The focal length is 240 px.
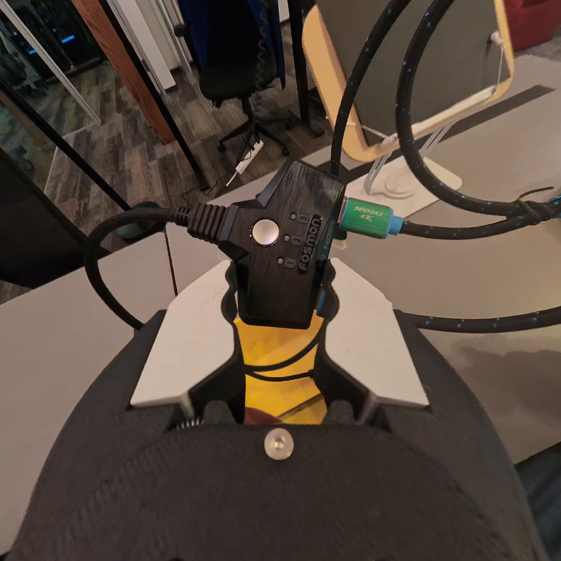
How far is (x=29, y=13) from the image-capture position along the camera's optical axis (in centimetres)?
394.5

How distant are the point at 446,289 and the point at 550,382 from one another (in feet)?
0.576

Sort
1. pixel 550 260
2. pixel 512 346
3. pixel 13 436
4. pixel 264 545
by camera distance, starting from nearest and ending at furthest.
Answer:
pixel 264 545
pixel 512 346
pixel 550 260
pixel 13 436

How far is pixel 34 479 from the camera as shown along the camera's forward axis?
0.419 m

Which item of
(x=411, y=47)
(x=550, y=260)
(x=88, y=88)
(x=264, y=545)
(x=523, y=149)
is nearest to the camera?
(x=264, y=545)

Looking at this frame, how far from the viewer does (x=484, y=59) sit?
398mm

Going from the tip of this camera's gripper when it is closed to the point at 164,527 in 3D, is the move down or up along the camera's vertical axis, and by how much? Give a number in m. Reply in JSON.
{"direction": "down", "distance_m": 0.051}

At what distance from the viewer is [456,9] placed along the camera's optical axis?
37.8 centimetres

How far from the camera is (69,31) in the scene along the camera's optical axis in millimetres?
4234

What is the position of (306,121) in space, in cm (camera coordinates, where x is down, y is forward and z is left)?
(-136.2, 201.2, -21.9)

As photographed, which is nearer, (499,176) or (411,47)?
(411,47)

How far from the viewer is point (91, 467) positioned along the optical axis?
0.049 metres

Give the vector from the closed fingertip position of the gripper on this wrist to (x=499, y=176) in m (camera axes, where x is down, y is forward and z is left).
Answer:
(-0.219, 0.378, -0.484)

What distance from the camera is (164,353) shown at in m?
0.073

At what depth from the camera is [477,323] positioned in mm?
111

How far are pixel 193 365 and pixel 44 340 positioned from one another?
2.476 feet

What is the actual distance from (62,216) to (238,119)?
2185 mm

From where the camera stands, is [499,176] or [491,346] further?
[499,176]

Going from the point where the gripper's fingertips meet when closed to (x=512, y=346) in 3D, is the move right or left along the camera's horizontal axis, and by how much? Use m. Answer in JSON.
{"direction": "right", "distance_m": 0.355}

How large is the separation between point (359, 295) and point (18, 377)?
0.793 meters

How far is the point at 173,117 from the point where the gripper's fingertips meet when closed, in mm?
3441

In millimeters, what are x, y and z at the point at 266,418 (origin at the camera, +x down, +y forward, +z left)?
(146, 249, 15)

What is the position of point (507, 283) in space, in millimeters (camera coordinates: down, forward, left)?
(5, 407, -393)

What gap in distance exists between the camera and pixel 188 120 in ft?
8.537

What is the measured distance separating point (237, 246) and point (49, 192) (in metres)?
3.425

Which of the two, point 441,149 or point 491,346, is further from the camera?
point 441,149

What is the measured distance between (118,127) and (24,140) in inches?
66.93
